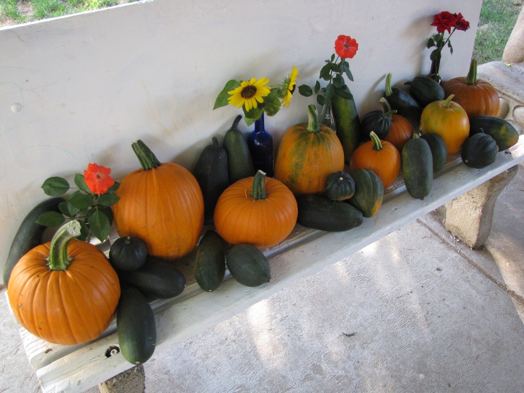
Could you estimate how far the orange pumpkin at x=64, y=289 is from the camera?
Approx. 1.30 metres
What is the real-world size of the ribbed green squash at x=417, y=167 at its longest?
Approx. 0.20 metres
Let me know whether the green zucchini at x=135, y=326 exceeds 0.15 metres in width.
Nope
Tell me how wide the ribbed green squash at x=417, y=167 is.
Approx. 0.09 metres
